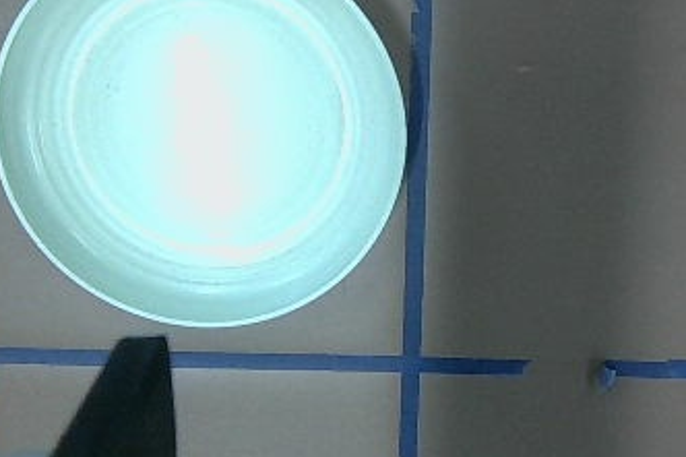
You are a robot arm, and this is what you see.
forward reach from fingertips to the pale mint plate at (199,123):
314 millimetres
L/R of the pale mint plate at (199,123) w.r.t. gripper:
left
